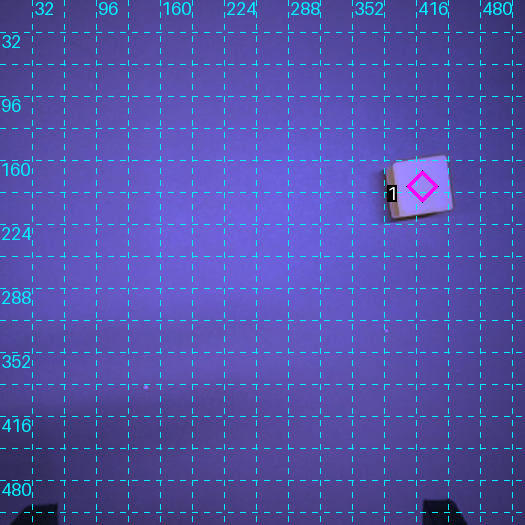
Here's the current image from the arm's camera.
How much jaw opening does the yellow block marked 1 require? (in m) about 0.058 m
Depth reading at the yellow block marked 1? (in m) about 0.552 m
